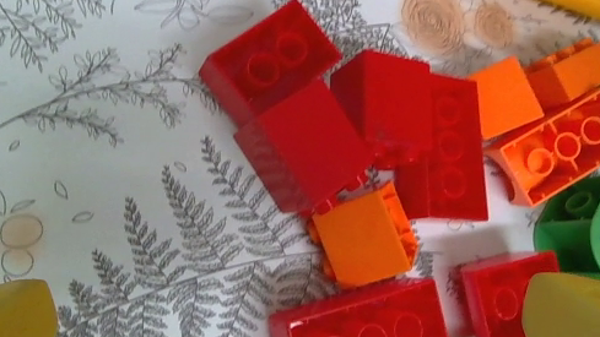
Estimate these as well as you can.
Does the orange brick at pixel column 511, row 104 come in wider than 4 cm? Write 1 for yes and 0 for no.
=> 0
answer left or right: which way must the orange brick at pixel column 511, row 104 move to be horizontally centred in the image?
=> left
